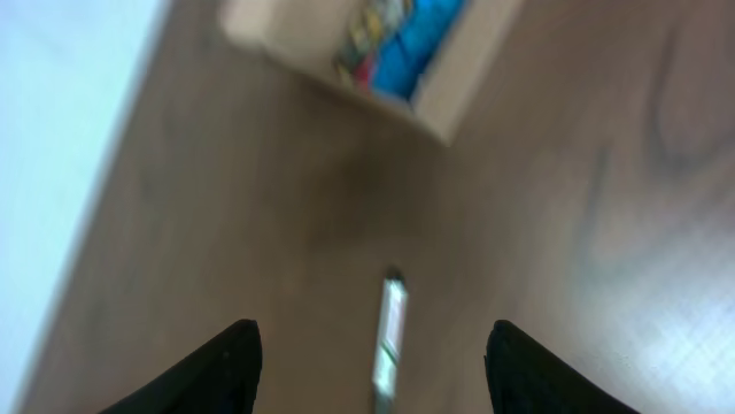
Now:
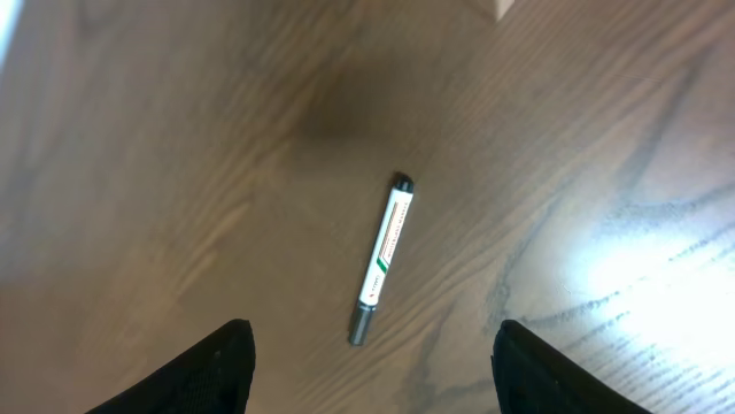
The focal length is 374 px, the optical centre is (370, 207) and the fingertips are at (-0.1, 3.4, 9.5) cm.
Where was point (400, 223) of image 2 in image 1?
[396, 310]
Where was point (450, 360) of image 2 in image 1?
out of view
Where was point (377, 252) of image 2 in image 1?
[380, 334]
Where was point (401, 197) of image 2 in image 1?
[394, 288]
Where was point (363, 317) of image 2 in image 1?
[379, 399]
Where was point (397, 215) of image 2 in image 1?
[393, 303]
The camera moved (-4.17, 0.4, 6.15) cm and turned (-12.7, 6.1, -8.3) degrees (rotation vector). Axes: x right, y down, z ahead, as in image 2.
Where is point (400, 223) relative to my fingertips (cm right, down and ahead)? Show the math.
Match in image 1: (396, 310)
Lens distortion: small
Without the rotation = (396, 310) rotated by (12.7, -6.1, 8.3) degrees = (347, 225)
Disparity in x = 347 - 400 = -53 px
Pixels from centre = 347 - 370 = -23 px
Depth = (focal length × move right - pixels from centre × move ahead) / disparity = (374 × (-4.17) - (-23) × 6.15) / (-53) = (-1559.58 - (-141.45)) / (-53) = -1418.13 / (-53) = 26.8 cm
Right of the camera = (x - centre x) × depth / focal length = (400 - 370) × 26.8 / 374 = 2.1 cm
Down from the camera = (y - centre y) × depth / focal length = (223 - 207) × 26.8 / 374 = 1.1 cm
Offset = (right, down, depth) - fingertips = (2.1, 1.1, 26.8) - (-0.1, 3.4, 9.5) = (2.2, -2.3, 17.3) cm
If I closed now, would that point be between the fingertips? no
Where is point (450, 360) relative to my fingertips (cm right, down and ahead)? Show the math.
Match in image 1: out of view, so can't triangulate
Estimated depth ≈ 28.6 cm
Right of the camera = (x - centre x) × depth / focal length = (450 - 370) × 28.6 / 374 = 6.1 cm
Down from the camera = (y - centre y) × depth / focal length = (360 - 207) × 28.6 / 374 = 11.7 cm
Offset = (right, down, depth) - fingertips = (6.1, 11.7, 28.6) - (-0.1, 3.4, 9.5) = (6.2, 8.3, 19.1) cm
If I closed now, would that point be between the fingertips? no
